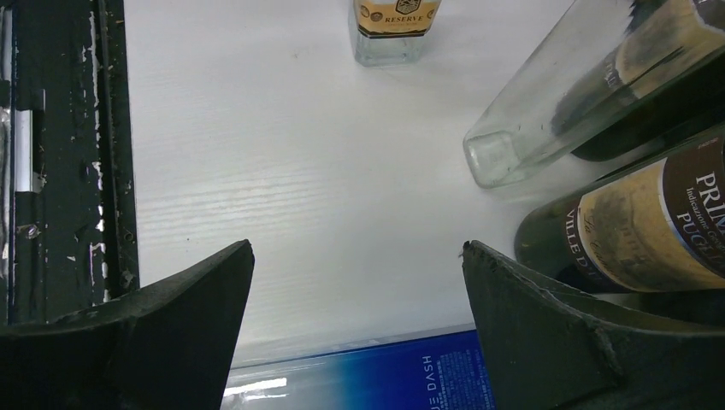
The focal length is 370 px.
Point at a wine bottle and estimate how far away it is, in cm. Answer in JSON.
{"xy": [627, 237], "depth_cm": 18.7}
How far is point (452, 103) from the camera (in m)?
0.338
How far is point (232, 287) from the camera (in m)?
0.124
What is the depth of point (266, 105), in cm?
31.8
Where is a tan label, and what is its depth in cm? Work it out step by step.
Pixel: (401, 19)
Opposite edges: (356, 19), (433, 19)
Size in the image = 433 - 356 = 77 px
Real size ~ 6.0 cm
Depth = focal length * real size / size in the image = 370 * 6.0 / 77 = 28.8 cm
